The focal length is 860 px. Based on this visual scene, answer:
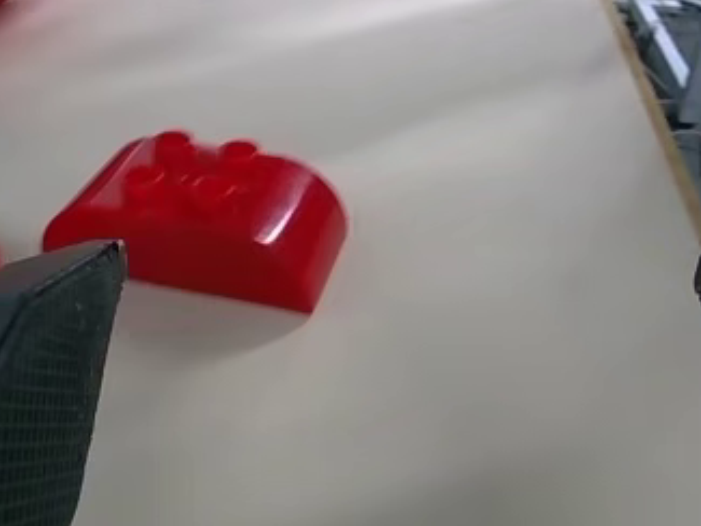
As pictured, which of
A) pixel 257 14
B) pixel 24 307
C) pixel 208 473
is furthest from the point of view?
pixel 257 14

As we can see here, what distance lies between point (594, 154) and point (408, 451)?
120mm

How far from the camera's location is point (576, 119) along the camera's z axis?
0.250 m

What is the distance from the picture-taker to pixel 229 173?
18.8 cm

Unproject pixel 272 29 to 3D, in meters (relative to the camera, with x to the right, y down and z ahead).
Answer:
(-0.028, -0.084, 0.302)

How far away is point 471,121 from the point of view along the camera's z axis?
0.813 ft

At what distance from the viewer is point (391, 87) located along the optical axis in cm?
26.6

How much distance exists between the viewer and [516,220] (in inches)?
8.06

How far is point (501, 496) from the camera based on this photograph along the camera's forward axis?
13.9cm

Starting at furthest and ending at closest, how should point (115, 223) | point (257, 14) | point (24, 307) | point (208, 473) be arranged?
1. point (257, 14)
2. point (115, 223)
3. point (208, 473)
4. point (24, 307)

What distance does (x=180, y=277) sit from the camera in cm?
18.3

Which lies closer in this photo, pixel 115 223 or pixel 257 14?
pixel 115 223

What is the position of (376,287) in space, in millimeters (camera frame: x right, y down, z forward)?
(6, 5, 185)

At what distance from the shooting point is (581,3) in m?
0.329

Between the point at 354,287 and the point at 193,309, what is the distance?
0.114ft

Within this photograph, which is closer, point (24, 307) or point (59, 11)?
point (24, 307)

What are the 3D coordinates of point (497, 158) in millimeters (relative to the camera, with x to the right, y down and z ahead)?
(40, -29, 230)

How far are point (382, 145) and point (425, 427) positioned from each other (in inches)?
4.07

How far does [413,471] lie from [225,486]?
31 millimetres

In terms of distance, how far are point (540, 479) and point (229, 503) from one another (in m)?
0.051

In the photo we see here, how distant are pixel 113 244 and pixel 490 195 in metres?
0.131

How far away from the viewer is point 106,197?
186mm

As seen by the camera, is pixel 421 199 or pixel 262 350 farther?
pixel 421 199
